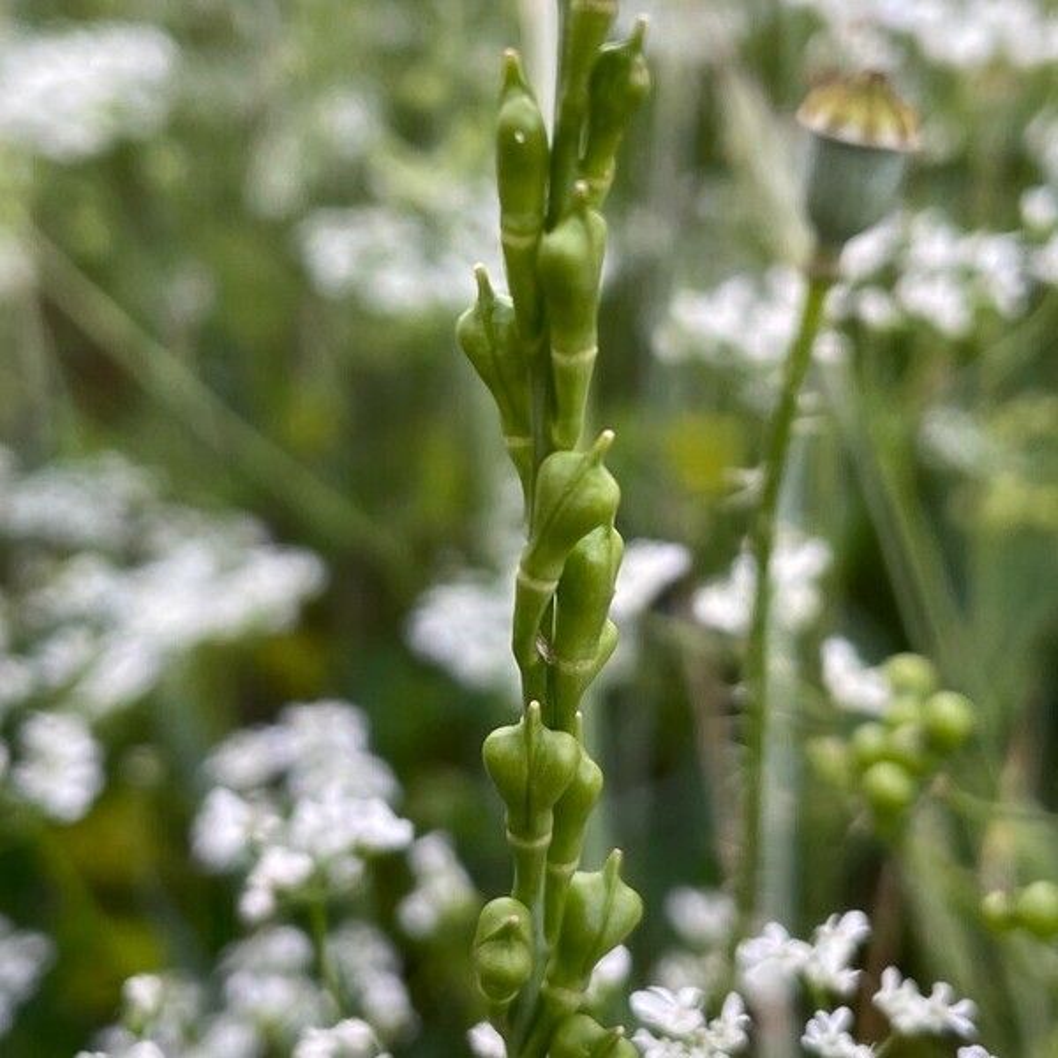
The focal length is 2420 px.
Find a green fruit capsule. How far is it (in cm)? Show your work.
Position in the image: (521, 187)
Edge pixels: (517, 53), (528, 335)
Span in pixels = √((528 - 517)² + (335 - 53)²) = 282 px
Real span ≈ 1.3 cm
Depth = focal length × real span / span in pixels = 2420 × 1.3 / 282 = 11.2 cm
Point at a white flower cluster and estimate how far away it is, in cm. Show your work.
Position in the image: (242, 1011)
Edge pixels: (80, 1057), (404, 997)
Span in pixels = √((404 - 80)² + (1057 - 997)²) = 330 px
Real span ≈ 2.3 cm
Depth = focal length × real span / span in pixels = 2420 × 2.3 / 330 = 16.9 cm
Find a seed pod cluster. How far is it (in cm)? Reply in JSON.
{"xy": [898, 741], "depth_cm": 15.6}
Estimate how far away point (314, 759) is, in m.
0.19
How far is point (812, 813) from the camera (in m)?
0.22
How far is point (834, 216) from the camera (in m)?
0.14
